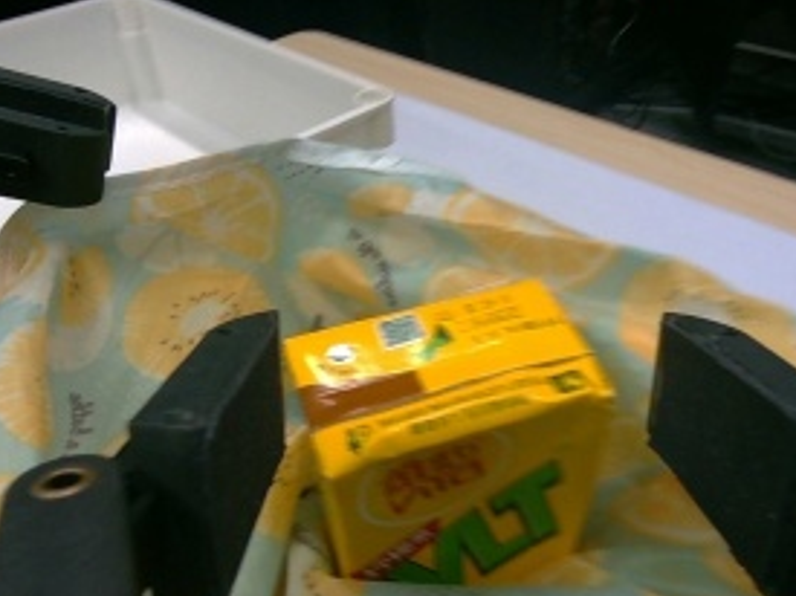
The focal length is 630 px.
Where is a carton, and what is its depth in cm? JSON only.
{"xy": [452, 432], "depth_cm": 12.7}
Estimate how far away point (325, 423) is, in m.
0.129
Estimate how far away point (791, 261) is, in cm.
32.4
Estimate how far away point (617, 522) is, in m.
0.176
